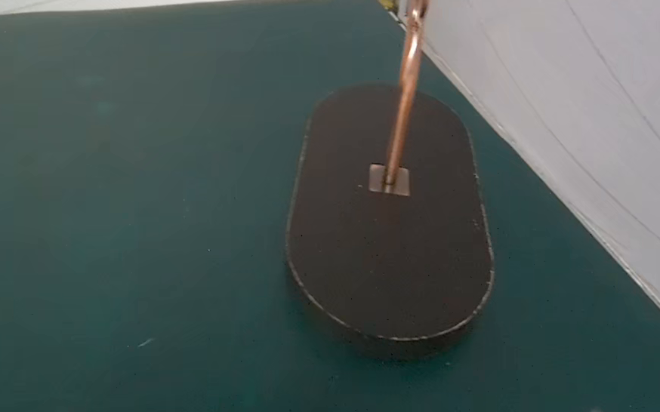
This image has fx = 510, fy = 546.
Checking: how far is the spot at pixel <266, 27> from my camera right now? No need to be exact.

511 millimetres or so.

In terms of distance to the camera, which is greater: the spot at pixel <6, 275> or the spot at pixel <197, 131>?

The spot at pixel <197, 131> is farther.

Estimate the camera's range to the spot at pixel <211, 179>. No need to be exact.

The depth is 353 millimetres.

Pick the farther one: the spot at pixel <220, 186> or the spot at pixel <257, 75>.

The spot at pixel <257, 75> is the farther one.

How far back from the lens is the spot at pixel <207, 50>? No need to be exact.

Its depth is about 468 millimetres.

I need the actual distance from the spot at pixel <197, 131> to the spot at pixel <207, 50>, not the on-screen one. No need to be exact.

Approximately 117 millimetres.

